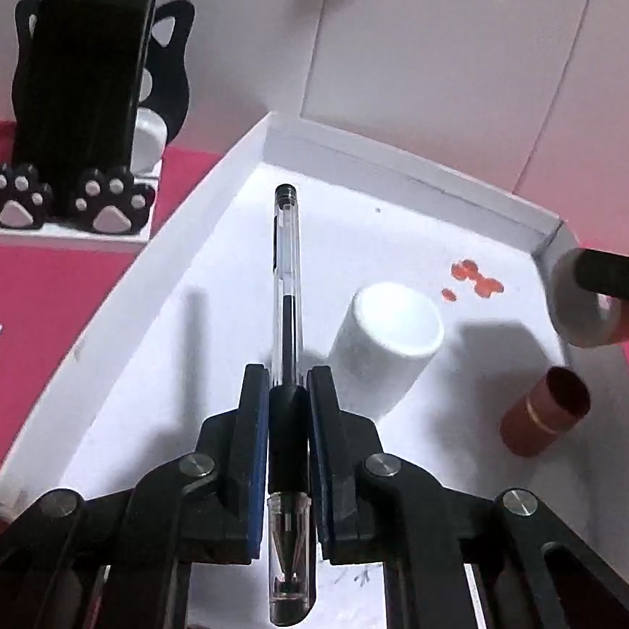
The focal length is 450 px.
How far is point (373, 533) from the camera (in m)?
0.065
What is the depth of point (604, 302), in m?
0.173
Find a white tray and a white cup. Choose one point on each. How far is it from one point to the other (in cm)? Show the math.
White tray: at (162, 355), depth ≈ 19.3 cm
White cup: at (388, 338), depth ≈ 14.6 cm
Difference in the image plane ≈ 9.0 cm
Depth difference = 19.3 − 14.6 = 4.7 cm
Straight-line distance = √(difference in the image plane² + depth difference²) = √(9.0² + 4.7²) = 10.2 cm
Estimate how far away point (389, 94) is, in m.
0.302
